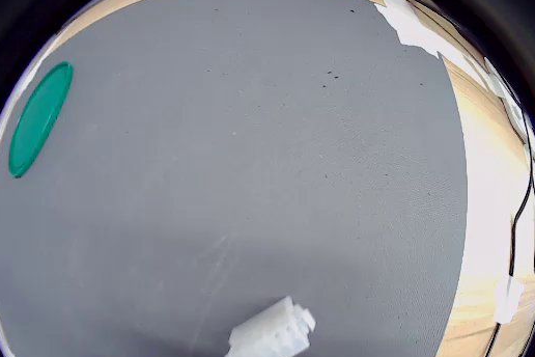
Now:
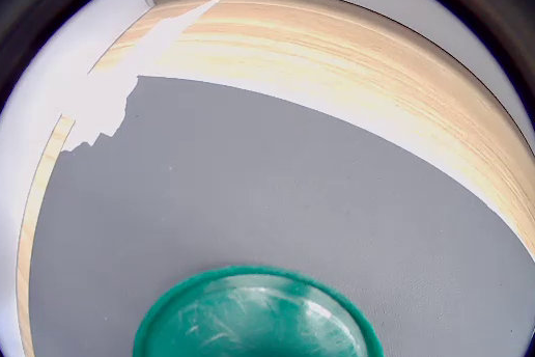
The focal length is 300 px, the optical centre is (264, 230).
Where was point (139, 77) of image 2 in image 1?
[42, 60]
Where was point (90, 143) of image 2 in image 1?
[24, 89]
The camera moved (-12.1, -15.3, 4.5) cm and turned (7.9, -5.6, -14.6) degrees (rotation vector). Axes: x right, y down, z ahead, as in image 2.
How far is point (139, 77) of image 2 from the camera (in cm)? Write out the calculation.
In image 1: (42, 60)
Lens distortion: too large to triangulate
Depth ≈ 10.6 cm
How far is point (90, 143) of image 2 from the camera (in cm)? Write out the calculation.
In image 1: (24, 89)
Lens distortion: too large to triangulate
Depth ≈ 10.4 cm
